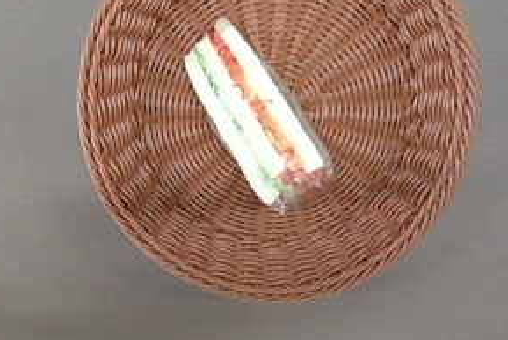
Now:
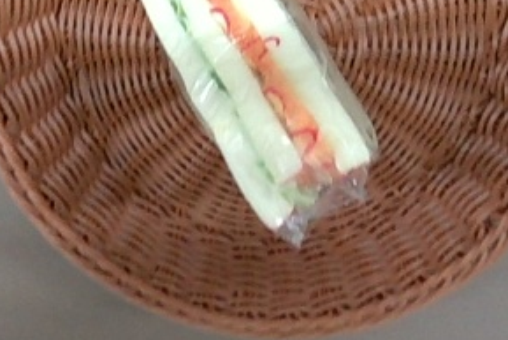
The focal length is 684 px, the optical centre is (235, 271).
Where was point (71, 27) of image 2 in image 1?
[142, 97]
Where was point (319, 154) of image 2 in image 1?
[295, 162]
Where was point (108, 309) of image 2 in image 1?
[151, 292]
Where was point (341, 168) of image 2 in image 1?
[308, 170]
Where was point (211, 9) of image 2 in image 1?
[233, 84]
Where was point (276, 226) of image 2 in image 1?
[270, 203]
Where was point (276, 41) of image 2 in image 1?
[271, 101]
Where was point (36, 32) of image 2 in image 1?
[122, 99]
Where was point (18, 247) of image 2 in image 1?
[92, 245]
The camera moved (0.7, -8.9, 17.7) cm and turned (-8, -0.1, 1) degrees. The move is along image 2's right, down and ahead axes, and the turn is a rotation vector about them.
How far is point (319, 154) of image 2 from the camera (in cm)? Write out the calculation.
In image 1: (295, 162)
Lens distortion: small
Corrected for the turn = (295, 162) rotated by (8, 0.1, -1) degrees = (295, 60)
Disparity in y = 60 - 154 = -94 px
Pixels from centre = 60 - 271 = -211 px
Depth = (focal length * move down - pixels from centre * move ahead) / disparity = (684 * (-8.9) - (-211) * 17.7) / (-94) = (-6087.6 - (-3734.7)) / (-94) = -2352.9 / (-94) = 25.0 cm
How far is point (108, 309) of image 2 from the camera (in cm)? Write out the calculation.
In image 1: (151, 292)
Lens distortion: small
Corrected for the turn = (151, 292) rotated by (8, 0.1, -1) degrees = (151, 198)
Disparity in y = 198 - 309 = -111 px
Pixels from centre = 198 - 271 = -73 px
Depth = (focal length * move down - pixels from centre * move ahead) / disparity = (684 * (-8.9) - (-73) * 17.7) / (-111) = (-6087.6 - (-1292.1)) / (-111) = -4795.5 / (-111) = 43.2 cm
